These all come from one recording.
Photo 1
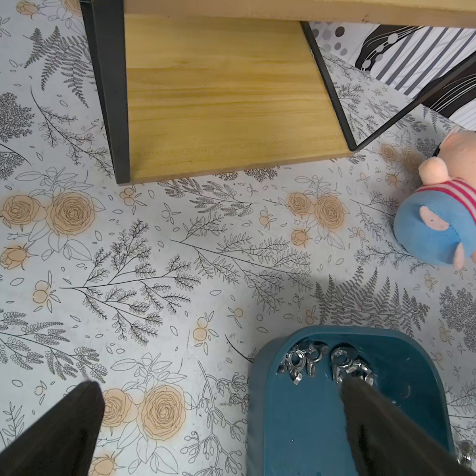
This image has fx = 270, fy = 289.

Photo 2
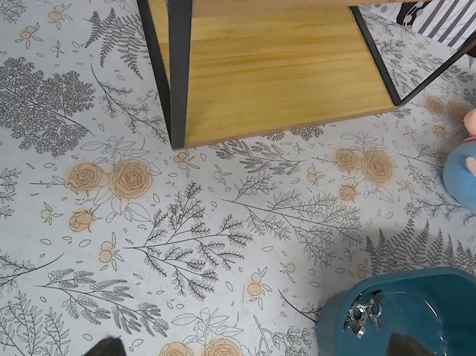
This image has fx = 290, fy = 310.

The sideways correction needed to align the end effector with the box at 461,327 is 20 cm right.
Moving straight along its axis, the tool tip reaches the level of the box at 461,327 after 13 cm.
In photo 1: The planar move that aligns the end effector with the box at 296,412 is 7 cm right and 16 cm down.
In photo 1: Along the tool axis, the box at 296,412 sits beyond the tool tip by 9 cm.
